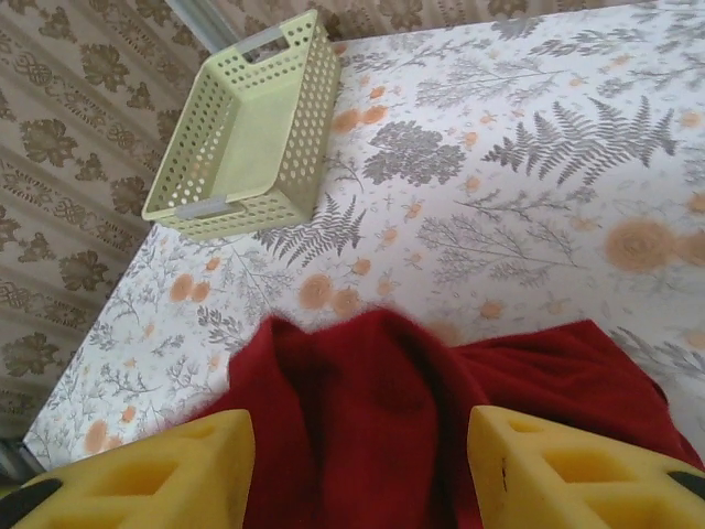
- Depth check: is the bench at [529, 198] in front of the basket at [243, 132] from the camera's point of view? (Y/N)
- Y
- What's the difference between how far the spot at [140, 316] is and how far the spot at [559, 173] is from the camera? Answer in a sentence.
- The spot at [140, 316] is farther by 0.195 m.
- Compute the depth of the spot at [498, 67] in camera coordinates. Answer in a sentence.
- Its depth is about 0.474 m.
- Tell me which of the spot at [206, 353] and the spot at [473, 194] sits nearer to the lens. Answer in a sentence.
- That's the spot at [473, 194].
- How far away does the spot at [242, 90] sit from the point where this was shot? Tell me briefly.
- Around 0.682 m.
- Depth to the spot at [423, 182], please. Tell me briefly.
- Roughly 0.451 m.
